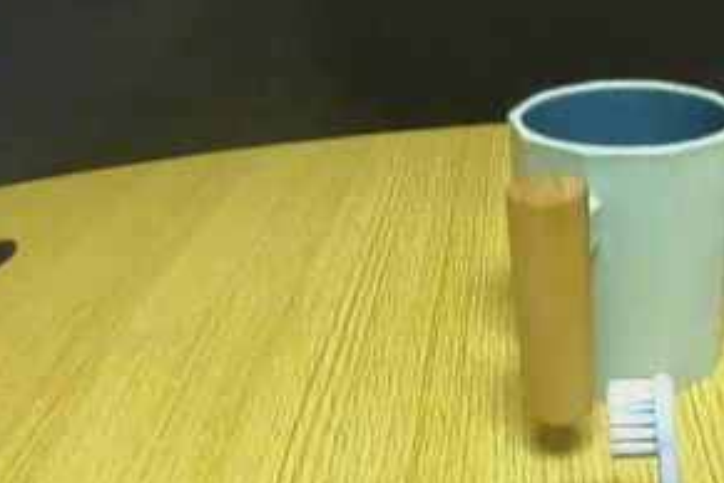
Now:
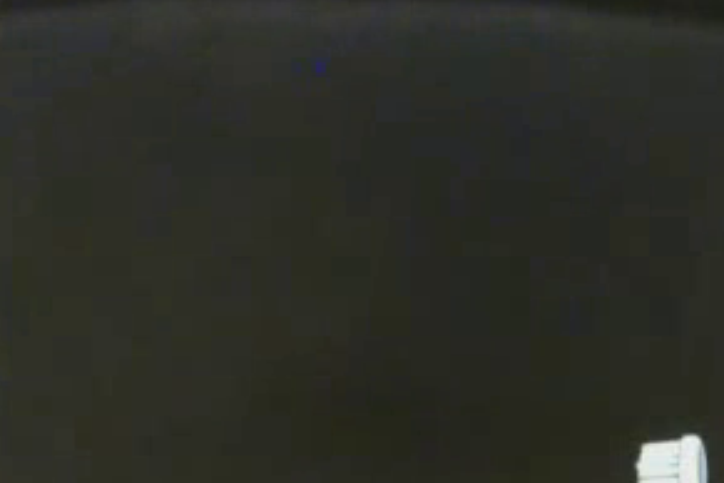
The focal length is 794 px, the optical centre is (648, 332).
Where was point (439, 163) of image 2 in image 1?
out of view
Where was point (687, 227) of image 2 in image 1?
out of view
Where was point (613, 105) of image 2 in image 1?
out of view
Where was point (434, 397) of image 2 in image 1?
out of view
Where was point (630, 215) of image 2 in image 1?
out of view
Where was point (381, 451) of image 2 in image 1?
out of view
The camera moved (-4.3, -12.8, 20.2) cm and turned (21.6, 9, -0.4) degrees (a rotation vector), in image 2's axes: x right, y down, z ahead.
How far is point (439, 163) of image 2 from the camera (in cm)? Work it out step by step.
Same point in image 1: out of view, so can't triangulate
Depth by eye: about 27.6 cm
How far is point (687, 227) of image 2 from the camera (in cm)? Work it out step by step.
Same point in image 1: out of view, so can't triangulate
Depth by eye: about 30.7 cm
